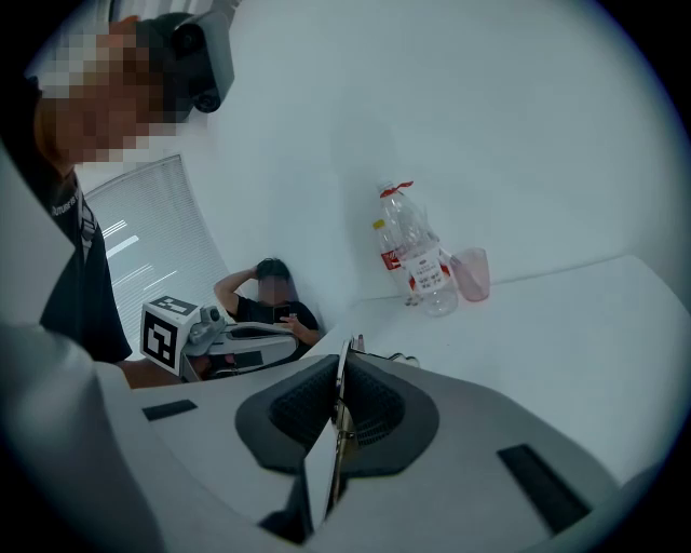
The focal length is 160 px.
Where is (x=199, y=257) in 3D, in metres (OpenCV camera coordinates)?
(-1.160, -0.130, 1.047)

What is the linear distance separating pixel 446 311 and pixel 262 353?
37.3 centimetres

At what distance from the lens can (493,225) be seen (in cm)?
28.7

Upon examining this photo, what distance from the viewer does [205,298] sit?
1.104 m

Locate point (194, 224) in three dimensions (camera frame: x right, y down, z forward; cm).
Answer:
(-118.3, -39.4, 99.4)

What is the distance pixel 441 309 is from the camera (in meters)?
0.338

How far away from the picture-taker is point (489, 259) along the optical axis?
0.318m

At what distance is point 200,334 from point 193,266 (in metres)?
1.373

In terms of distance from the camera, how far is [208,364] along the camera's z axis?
148mm

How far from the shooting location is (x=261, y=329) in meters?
0.207

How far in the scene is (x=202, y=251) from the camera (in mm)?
1051

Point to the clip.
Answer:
(341, 381)

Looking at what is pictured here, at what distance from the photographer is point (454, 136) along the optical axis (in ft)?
0.827

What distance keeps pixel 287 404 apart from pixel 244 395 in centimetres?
1.9

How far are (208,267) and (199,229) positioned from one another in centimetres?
31.3
